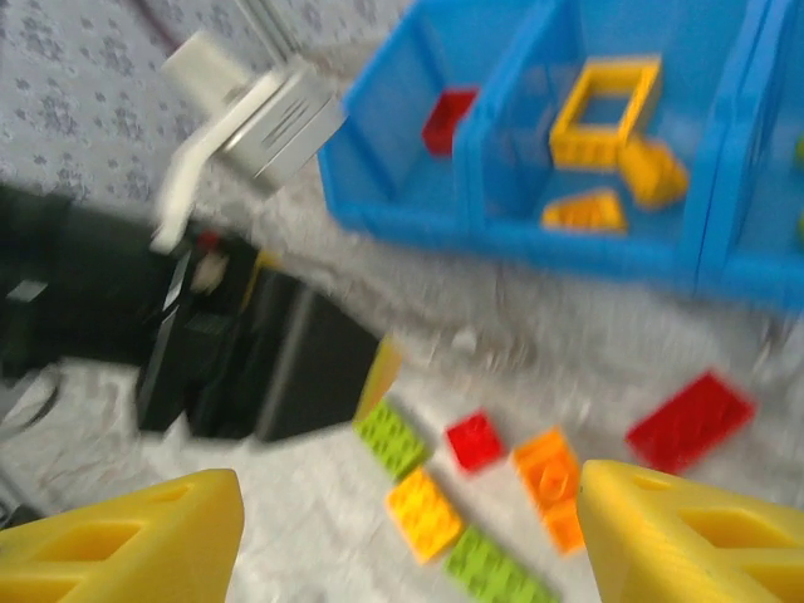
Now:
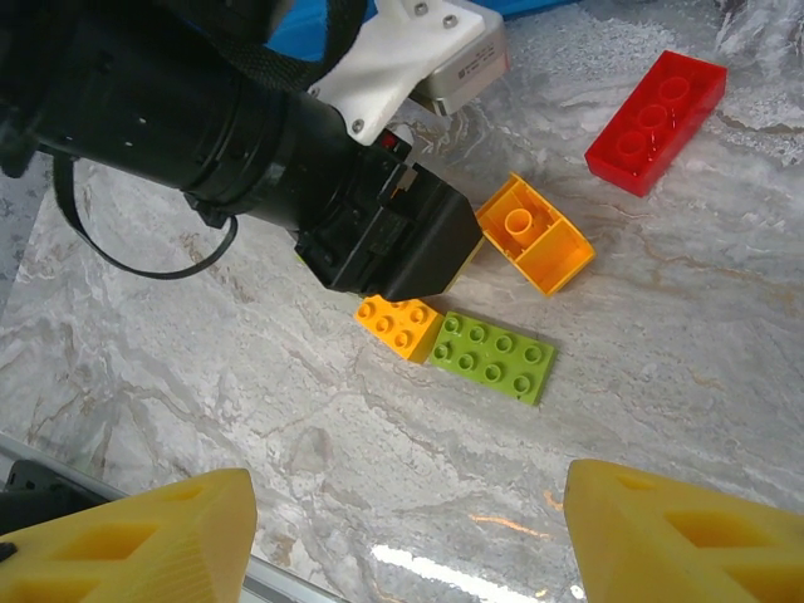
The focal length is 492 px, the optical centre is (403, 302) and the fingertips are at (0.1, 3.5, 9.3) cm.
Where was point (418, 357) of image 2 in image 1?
[432, 560]
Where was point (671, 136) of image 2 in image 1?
[701, 443]
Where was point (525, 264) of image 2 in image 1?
[552, 522]
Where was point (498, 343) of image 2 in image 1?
[508, 578]
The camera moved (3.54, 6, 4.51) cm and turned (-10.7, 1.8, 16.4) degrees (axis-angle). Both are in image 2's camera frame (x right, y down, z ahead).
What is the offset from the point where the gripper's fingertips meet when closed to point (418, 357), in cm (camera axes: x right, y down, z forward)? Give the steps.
In image 1: (432, 560)
Lens distortion: small
With the camera's turn undone = (432, 560) rotated by (10.7, -1.8, -16.4) degrees = (469, 438)
Parallax in y = 438 - 357 = 81 px
Pixels from centre = 438 - 302 = 136 px
Depth = (focal length * move down - pixels from centre * move ahead) / parallax = (492 * 6 - 136 * 4.51) / 81 = (2952 - 613.36) / 81 = 2338.64 / 81 = 28.9 cm
Right of the camera = (x - centre x) * depth / focal length = (418 - 403) * 28.9 / 492 = 0.9 cm
Down from the camera = (y - centre y) * depth / focal length = (357 - 302) * 28.9 / 492 = 3.2 cm
From the fingertips = (right, down, depth) - fingertips = (0.9, 3.2, 28.9) - (0.1, 3.5, 9.3) = (0.8, -0.3, 19.6) cm
Between the fingers? no
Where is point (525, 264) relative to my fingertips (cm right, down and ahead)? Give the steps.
In image 1: (552, 522)
Lens distortion: small
With the camera's turn undone = (552, 522) rotated by (10.7, -1.8, -16.4) degrees = (568, 374)
Parallax in y = 374 - 264 = 110 px
Pixels from centre = 374 - 302 = 72 px
Depth = (focal length * move down - pixels from centre * move ahead) / parallax = (492 * 6 - 72 * 4.51) / 110 = (2952 - 324.72) / 110 = 2627.28 / 110 = 23.9 cm
Right of the camera = (x - centre x) * depth / focal length = (525 - 403) * 23.9 / 492 = 5.9 cm
Down from the camera = (y - centre y) * depth / focal length = (264 - 302) * 23.9 / 492 = -1.8 cm
From the fingertips = (right, down, depth) - fingertips = (5.9, -1.8, 23.9) - (0.1, 3.5, 9.3) = (5.8, -5.3, 14.6) cm
Between the fingers? no
